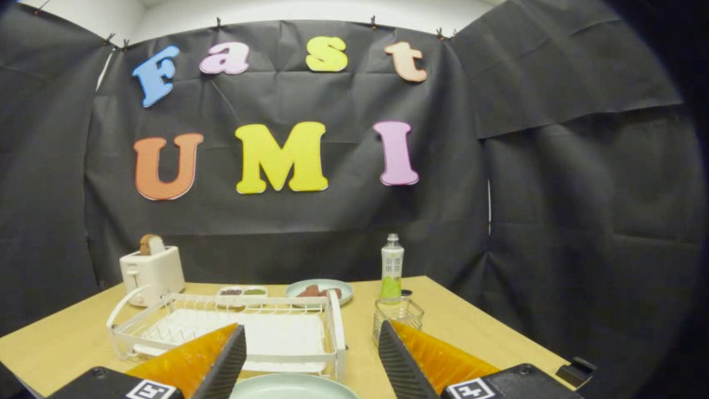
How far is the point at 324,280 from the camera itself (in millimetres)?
802

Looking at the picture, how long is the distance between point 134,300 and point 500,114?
1.489 metres

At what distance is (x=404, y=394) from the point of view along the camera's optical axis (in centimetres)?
8.3

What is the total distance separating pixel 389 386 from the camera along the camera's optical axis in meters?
0.299

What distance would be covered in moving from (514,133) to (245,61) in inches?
45.86

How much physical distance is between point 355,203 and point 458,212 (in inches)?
17.53

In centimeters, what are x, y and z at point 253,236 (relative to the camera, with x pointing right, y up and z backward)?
(-36.5, -15.2, -91.8)

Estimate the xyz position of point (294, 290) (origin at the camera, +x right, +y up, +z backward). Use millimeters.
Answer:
(-171, -305, -728)

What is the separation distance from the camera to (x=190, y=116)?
88.2cm

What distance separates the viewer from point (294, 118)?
98.9 centimetres

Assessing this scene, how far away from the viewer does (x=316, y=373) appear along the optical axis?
1.085 ft

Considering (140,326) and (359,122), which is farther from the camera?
(359,122)

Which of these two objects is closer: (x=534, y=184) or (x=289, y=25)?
(x=534, y=184)

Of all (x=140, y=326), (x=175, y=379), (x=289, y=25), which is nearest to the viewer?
(x=175, y=379)

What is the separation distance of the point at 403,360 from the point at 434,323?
0.517 m

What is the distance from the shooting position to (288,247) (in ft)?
3.093

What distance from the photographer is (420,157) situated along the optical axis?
1.077 meters

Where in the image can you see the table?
[56,348]
